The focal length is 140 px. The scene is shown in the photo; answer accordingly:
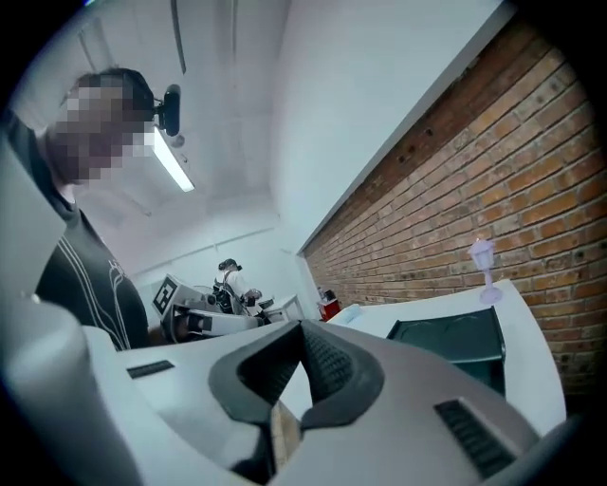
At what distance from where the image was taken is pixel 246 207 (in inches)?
102.79

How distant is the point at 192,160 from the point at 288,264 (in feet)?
7.537

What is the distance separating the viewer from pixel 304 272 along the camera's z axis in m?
2.540

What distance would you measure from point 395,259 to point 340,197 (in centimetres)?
53.6

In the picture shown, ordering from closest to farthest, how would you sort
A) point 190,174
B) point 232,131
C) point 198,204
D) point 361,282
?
point 361,282 → point 232,131 → point 190,174 → point 198,204

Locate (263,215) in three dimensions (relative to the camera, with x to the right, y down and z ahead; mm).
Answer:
(-787, -551, 2650)

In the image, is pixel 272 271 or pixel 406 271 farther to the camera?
pixel 272 271

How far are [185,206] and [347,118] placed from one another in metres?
3.098

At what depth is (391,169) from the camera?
25.01 inches

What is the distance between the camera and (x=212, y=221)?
238.5cm

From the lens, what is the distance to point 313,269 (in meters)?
2.314

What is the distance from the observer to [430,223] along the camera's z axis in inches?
21.01

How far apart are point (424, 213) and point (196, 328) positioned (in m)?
0.856

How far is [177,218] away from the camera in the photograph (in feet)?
7.280

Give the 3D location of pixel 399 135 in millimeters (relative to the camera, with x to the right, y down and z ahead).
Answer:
(409, -470, 457)

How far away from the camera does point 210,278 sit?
2.157 meters

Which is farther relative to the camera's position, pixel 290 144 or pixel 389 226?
pixel 290 144

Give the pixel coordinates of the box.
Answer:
(455, 342)
